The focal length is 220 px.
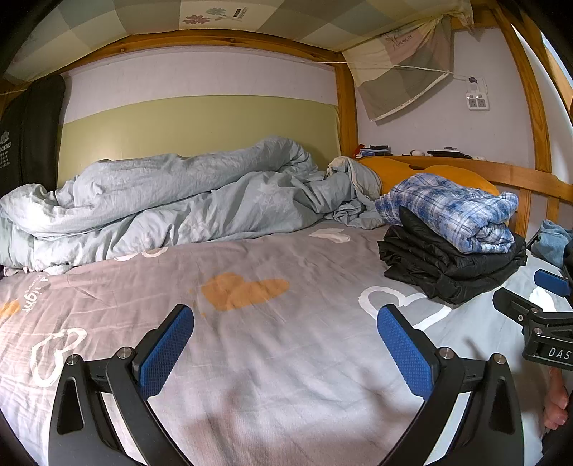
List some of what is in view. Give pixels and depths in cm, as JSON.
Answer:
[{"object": "rumpled pale duvet", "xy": [172, 201], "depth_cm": 52.3}]

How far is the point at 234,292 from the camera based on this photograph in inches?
12.96

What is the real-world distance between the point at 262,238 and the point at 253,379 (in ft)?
1.336

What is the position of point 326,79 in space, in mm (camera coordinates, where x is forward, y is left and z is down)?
(1003, -230, -936)

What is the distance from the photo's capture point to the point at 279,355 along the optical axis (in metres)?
0.204

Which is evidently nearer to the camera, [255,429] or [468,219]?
[255,429]

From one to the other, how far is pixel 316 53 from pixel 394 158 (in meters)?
0.740

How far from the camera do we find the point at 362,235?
1.858 ft

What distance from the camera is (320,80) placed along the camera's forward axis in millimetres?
991

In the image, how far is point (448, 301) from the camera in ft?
0.766

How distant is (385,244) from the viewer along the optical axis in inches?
14.29

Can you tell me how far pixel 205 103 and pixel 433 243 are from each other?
989 mm

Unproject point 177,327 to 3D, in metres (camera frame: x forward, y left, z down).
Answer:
(0.086, 0.049, 0.039)

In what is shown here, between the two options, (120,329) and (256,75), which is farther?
(256,75)

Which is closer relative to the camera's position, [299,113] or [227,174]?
[227,174]

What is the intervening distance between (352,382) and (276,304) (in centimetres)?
15.9

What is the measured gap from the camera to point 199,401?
5.41 inches

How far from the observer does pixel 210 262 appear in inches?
16.88
